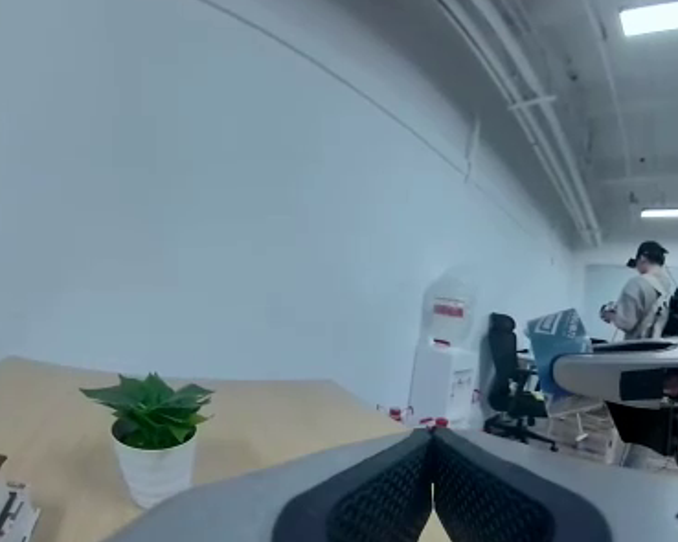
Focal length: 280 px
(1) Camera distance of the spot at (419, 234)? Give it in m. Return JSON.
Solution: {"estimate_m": 1.70}
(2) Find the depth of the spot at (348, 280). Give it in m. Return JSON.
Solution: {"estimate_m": 1.41}
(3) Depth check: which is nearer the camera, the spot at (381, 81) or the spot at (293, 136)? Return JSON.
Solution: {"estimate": "spot at (293, 136)"}
